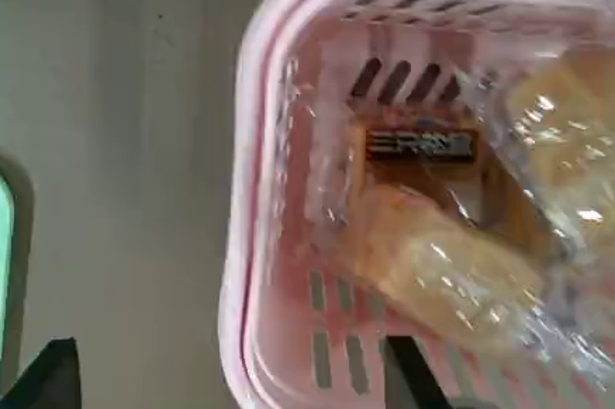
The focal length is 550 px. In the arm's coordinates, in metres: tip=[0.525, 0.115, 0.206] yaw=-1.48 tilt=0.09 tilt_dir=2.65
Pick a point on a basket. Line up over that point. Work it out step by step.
Basket: at (353, 27)
Where the gripper would land: (250, 273)
Gap right in the image ≈ 0.053 m
Gap up in the image ≈ 0.095 m
Image right, in the arm's axes = (cos(yaw), sin(yaw)) = (cos(-1.48), sin(-1.48)) = (0.091, -0.996)
Image up, in the arm's axes = (-sin(yaw), cos(yaw)) = (0.996, 0.091)
Move = gap right × image right + gap up × image up = 0.053 × (0.091, -0.996) + 0.095 × (0.996, 0.091) = (0.099, -0.044) m
New position = tip + move = (0.525, 0.115) + (0.099, -0.044) = (0.624, 0.071) m
Distance to move = √(0.099² + (-0.044)²) = 0.108 m
Lined up already (within 0.02 m)? 0.108 ≥ 0.02, so no
